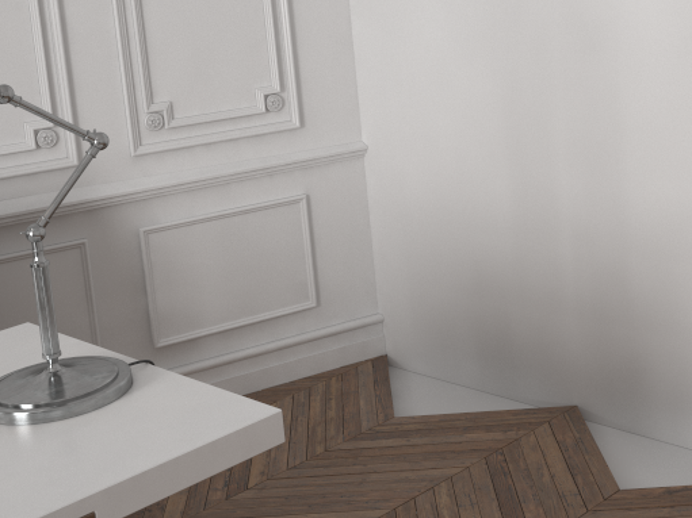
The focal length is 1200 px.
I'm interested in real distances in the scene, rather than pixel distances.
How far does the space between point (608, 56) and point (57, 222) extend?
71.0 inches

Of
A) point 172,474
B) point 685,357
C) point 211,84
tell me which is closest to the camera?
point 172,474

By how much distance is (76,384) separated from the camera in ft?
7.47

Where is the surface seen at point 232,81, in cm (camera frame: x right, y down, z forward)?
(-39, -60, 407)

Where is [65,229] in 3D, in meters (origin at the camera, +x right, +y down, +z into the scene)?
(-0.88, -0.10, 3.93)

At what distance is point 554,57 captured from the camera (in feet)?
11.7

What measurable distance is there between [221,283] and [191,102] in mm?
629

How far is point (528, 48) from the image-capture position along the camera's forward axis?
3.62 metres

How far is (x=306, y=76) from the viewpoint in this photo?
418cm

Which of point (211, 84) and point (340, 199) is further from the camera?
point (340, 199)

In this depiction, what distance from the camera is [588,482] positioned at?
3362 millimetres

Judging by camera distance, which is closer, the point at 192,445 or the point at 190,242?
the point at 192,445

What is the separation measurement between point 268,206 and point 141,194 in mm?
452

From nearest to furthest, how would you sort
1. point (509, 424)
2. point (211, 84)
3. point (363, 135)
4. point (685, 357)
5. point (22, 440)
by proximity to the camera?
point (22, 440) < point (685, 357) < point (509, 424) < point (211, 84) < point (363, 135)

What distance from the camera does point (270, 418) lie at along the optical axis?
212cm

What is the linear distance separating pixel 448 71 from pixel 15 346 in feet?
5.93

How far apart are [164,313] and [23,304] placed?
45cm

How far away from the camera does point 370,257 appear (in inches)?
175

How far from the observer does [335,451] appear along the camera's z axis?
377cm

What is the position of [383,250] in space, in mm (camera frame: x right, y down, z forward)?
(138, -31, 4385)

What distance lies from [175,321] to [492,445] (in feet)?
3.83

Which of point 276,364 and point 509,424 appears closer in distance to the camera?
point 509,424

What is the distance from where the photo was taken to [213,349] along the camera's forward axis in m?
4.24
